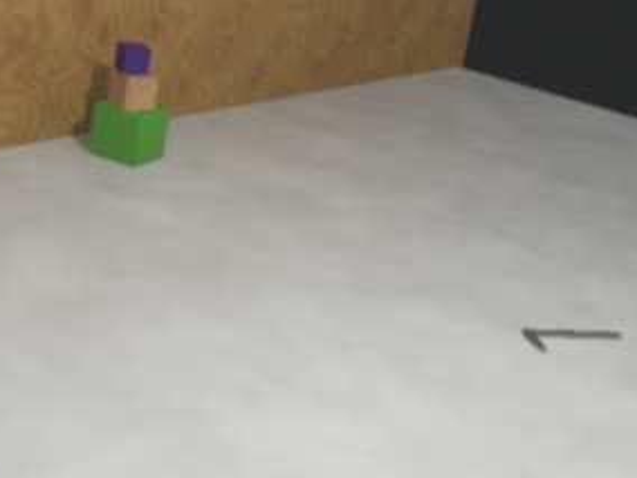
The front-to-back separation from the spot at pixel (431, 378) back to the spot at pixel (568, 281) is 17.5 centimeters.
Going straight from the spot at pixel (380, 191) to the block at (131, 90) covers 19.8 centimeters.
From the viewpoint of this photo, the block at (131, 90) is 90.3 centimeters away.
From where the picture was taken, the spot at pixel (43, 212) is about 80.2 centimeters away.
The distance from the camera to the spot at pixel (366, 142) is 108.9 centimeters.
Seen from the camera, the spot at pixel (1, 342) lies at a depth of 62.7 centimeters.
